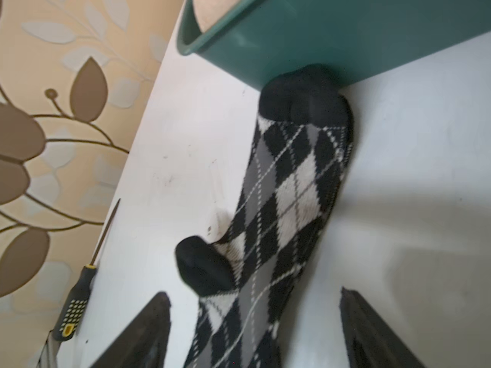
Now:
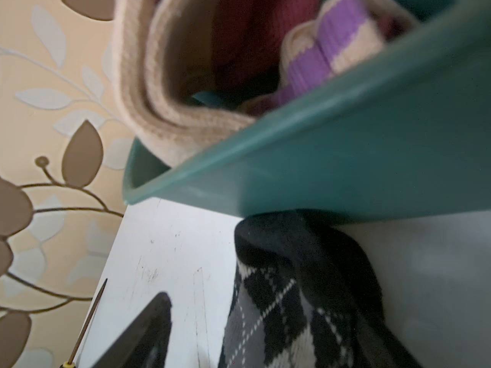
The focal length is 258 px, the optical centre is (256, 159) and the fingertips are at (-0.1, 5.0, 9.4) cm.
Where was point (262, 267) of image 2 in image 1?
[279, 120]
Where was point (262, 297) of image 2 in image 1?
[276, 145]
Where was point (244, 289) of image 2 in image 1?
[263, 142]
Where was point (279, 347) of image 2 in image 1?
[287, 174]
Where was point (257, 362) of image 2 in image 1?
[270, 188]
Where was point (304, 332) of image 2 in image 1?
[307, 157]
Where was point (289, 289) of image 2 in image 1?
[298, 134]
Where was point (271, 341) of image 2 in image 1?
[280, 174]
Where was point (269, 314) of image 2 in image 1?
[280, 157]
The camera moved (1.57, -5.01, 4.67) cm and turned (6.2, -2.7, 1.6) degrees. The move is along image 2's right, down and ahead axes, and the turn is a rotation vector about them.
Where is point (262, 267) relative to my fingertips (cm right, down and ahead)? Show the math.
In image 1: (279, 120)
Lens distortion: small, but non-square pixels can throw off triangulation
Estimated depth ≈ 10.9 cm
Right of the camera ≈ 0.3 cm
Down from the camera ≈ 4.3 cm
Offset = (right, down, depth) − fingertips = (0.3, 4.3, 10.9) − (-0.1, 5.0, 9.4) = (0.4, -0.7, 1.5) cm
Between the fingers? no
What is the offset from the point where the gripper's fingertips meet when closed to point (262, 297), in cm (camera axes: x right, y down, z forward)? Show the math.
In image 1: (276, 145)
Lens distortion: small, but non-square pixels can throw off triangulation
Estimated depth ≈ 11.2 cm
Right of the camera ≈ 0.3 cm
Down from the camera ≈ 5.6 cm
Offset = (right, down, depth) − fingertips = (0.3, 5.6, 11.2) − (-0.1, 5.0, 9.4) = (0.4, 0.6, 1.8) cm
Between the fingers? maybe
